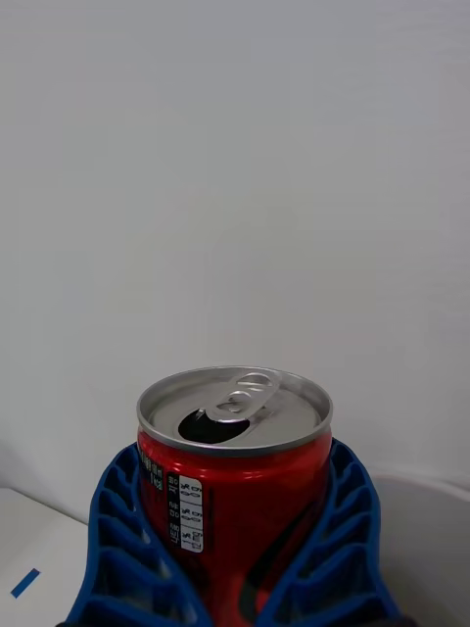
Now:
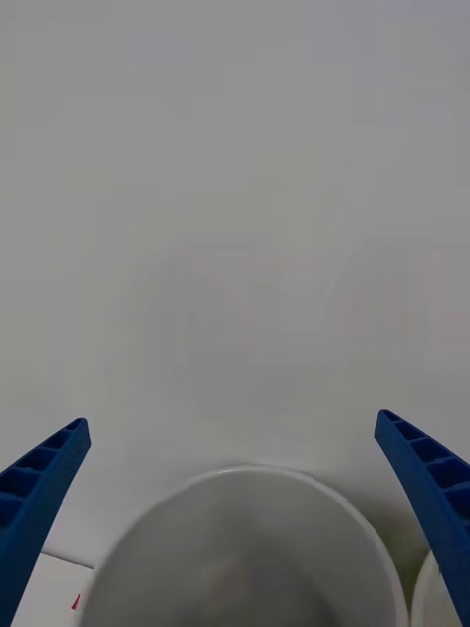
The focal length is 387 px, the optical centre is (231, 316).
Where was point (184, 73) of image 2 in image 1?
out of view
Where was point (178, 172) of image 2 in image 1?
[282, 82]
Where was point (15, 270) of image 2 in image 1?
[99, 239]
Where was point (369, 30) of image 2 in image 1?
out of view
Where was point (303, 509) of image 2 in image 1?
[450, 530]
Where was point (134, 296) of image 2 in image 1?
[228, 255]
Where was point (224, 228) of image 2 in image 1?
[344, 149]
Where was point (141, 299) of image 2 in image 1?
[236, 258]
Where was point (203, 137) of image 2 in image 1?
[315, 23]
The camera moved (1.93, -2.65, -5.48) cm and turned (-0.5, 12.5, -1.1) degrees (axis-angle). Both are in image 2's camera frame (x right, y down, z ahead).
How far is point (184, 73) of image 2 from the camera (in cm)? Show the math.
Match in image 1: out of view, so can't triangulate
Depth by eye: about 21.9 cm
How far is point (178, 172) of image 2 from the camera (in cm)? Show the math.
Match in image 1: (282, 82)
Lens distortion: small
With the camera's turn undone = (282, 82) rotated by (0.5, -12.5, 1.1) degrees = (202, 79)
Disparity in y = 79 - 172 = -93 px
Pixels from centre = 79 - 316 = -237 px
Depth = (focal length * move down - pixels from centre * move ahead) / disparity = (387 * (-2.65) - (-237) * (-5.48)) / (-93) = (-1025.55 - 1298.76) / (-93) = -2324.31 / (-93) = 25.0 cm
